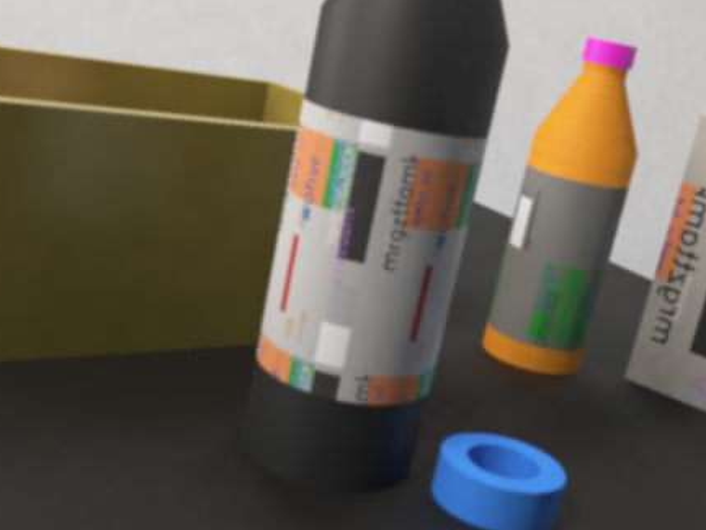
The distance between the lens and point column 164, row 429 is 0.446 m.
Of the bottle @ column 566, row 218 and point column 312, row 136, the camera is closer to point column 312, row 136.
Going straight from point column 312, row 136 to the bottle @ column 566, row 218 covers 0.243 m.
